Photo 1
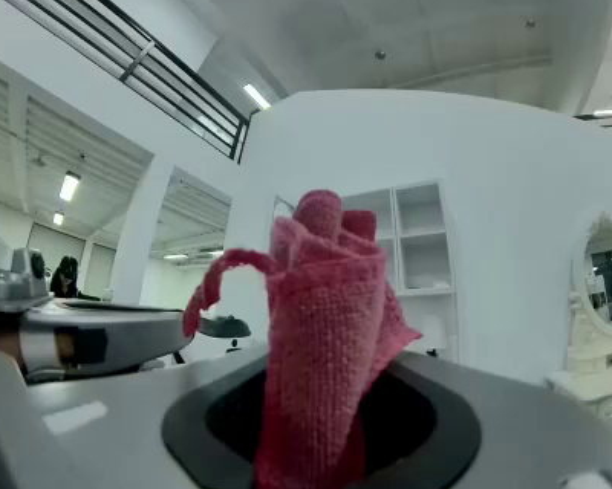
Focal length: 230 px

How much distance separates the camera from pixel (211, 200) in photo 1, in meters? 2.91
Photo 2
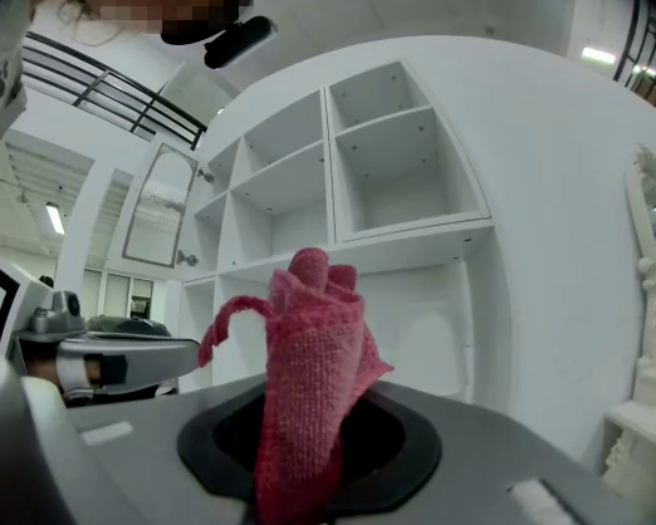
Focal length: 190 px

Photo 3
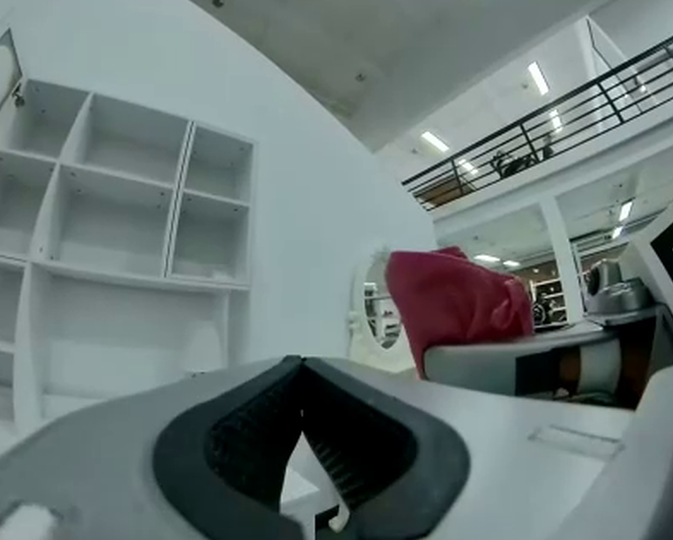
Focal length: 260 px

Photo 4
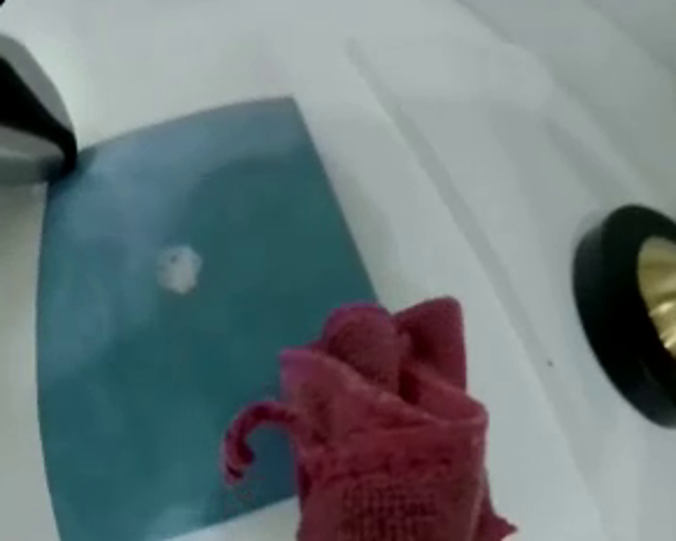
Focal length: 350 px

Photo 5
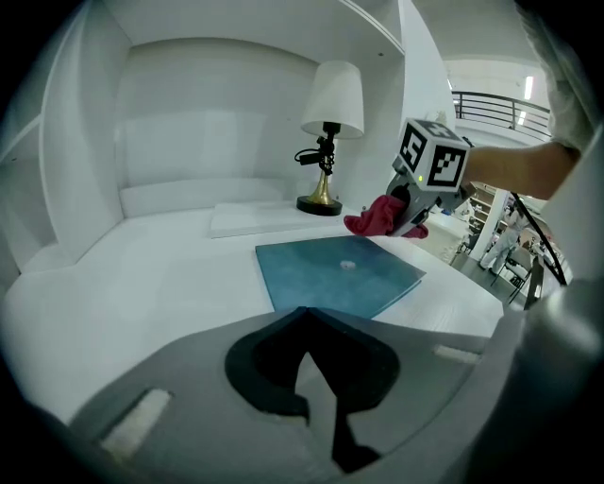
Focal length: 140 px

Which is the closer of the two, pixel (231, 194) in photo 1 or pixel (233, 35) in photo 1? pixel (231, 194) in photo 1
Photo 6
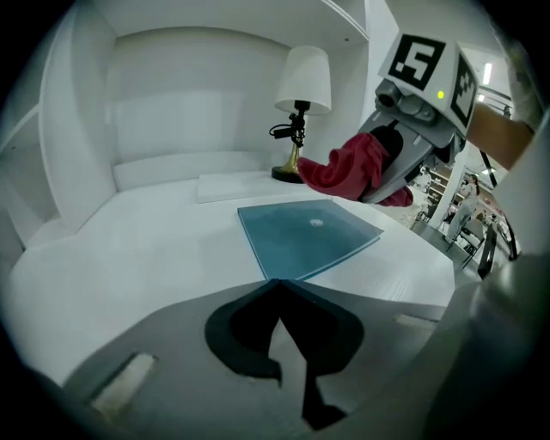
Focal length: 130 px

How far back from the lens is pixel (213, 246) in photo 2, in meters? 0.80
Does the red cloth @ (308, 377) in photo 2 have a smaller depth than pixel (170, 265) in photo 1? yes
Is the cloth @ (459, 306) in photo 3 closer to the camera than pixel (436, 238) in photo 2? yes
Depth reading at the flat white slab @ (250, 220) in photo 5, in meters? 0.27
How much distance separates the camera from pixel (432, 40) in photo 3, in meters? 3.44
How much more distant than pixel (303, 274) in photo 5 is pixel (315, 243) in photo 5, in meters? 0.07
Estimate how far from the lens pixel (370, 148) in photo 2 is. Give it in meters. 0.49
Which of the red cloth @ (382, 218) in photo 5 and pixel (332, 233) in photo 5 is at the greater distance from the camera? pixel (332, 233) in photo 5
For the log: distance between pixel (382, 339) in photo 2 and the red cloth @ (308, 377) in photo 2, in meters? 0.53
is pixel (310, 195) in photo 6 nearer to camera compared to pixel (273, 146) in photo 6 yes
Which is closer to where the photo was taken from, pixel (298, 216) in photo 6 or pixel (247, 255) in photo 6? pixel (247, 255) in photo 6
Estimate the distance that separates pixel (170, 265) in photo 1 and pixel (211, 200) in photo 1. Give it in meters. 4.60
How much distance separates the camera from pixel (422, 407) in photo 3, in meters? 0.07
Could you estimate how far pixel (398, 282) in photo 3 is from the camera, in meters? 0.17
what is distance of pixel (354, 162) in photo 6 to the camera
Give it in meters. 0.10
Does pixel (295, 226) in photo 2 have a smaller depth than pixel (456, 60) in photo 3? yes
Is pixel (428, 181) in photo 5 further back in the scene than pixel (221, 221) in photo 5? no
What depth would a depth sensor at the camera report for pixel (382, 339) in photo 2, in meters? 0.52
